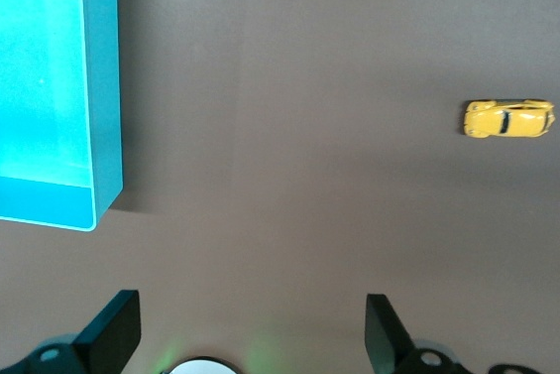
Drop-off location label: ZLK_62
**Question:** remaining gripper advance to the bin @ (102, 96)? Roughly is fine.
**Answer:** Close to 32 centimeters.

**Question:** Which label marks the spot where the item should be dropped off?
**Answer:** ZLK_62

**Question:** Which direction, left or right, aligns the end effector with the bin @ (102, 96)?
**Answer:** Going by the photo, left.

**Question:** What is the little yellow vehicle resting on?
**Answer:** A grayish-brown surface

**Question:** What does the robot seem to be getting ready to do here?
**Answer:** Pick up a toy

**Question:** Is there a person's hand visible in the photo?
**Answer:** No, there isn't

